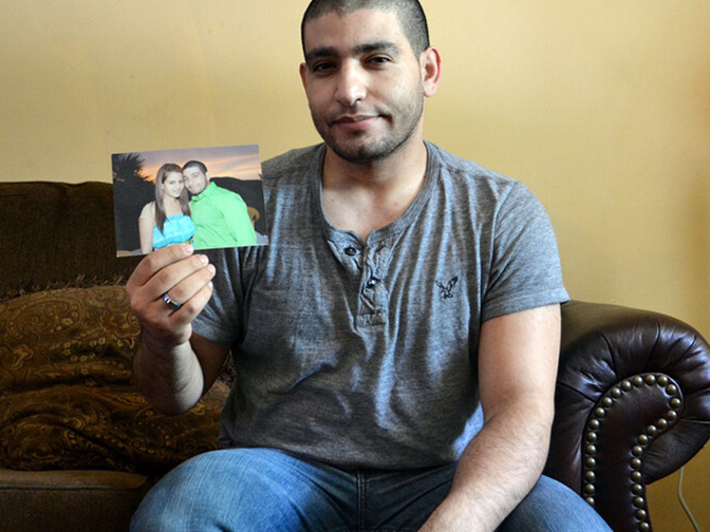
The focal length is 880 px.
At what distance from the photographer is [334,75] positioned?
4.42 ft

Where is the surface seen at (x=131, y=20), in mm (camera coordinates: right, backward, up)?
(-514, -2037, 565)

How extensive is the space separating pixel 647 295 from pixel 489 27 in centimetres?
73

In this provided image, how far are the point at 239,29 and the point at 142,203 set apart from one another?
1.00 metres

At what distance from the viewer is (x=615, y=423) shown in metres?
1.30

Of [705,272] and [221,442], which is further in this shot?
[705,272]

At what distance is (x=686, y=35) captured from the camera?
2.07 metres

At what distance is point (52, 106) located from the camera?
204 centimetres

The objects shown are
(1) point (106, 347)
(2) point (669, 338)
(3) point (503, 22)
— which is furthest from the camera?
(3) point (503, 22)

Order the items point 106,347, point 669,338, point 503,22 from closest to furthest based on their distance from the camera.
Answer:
point 669,338, point 106,347, point 503,22

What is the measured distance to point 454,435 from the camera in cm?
130

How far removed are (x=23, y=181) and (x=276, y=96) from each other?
61 cm

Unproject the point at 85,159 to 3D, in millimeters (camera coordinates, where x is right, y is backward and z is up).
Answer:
(-626, -2054, 246)

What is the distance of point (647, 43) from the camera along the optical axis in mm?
2068

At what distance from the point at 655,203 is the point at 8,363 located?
4.77ft

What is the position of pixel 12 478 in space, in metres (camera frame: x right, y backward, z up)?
(-0.53, -1.38, -0.33)

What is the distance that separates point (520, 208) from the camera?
4.44ft

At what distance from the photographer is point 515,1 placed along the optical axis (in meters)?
2.06

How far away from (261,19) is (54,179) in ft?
1.99

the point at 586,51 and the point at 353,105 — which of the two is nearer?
the point at 353,105

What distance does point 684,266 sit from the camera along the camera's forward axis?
2.08 meters

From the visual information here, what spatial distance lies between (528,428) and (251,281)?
1.51ft

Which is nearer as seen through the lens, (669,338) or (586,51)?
(669,338)
